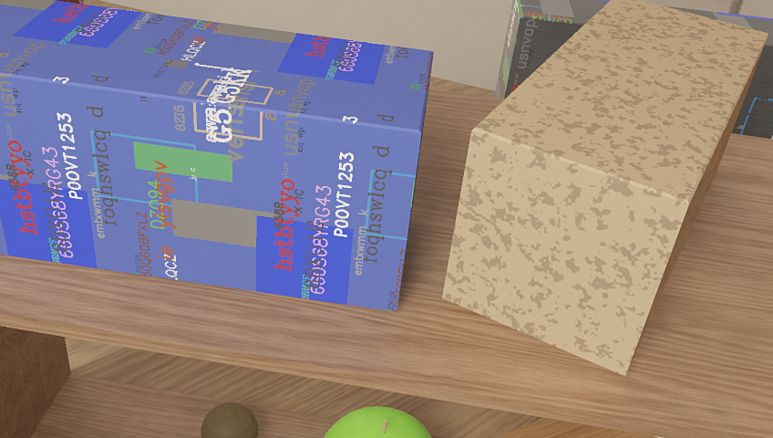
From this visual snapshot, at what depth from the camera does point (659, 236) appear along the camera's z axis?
0.25 meters

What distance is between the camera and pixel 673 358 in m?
0.30

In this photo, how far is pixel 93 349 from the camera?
5.655 ft

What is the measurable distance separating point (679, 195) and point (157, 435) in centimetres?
46.1

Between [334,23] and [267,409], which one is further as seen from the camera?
[334,23]

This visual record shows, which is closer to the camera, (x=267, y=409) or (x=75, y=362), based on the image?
(x=267, y=409)

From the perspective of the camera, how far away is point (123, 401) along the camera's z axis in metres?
0.62

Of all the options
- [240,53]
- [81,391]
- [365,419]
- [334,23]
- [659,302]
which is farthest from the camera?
[334,23]

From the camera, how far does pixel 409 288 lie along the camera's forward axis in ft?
1.03

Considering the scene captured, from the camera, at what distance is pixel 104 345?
5.693 feet

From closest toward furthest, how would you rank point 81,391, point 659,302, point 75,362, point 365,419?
point 659,302 < point 365,419 < point 81,391 < point 75,362

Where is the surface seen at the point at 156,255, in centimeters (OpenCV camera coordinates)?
(-8.4, 1.3, 29.9)

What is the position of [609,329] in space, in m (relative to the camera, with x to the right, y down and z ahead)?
(0.076, 0.038, 0.279)

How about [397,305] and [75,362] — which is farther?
[75,362]

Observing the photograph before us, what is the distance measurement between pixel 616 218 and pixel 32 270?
0.21 meters

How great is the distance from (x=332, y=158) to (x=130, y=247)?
87 mm

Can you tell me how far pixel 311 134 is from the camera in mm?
263

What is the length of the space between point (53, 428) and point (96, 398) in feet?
0.12

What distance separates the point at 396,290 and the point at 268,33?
0.11 metres

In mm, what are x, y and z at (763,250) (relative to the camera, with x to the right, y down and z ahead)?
(165, 14, 359)

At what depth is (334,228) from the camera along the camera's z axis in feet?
0.93

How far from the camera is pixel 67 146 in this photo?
27.6cm

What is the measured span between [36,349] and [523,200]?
426 mm
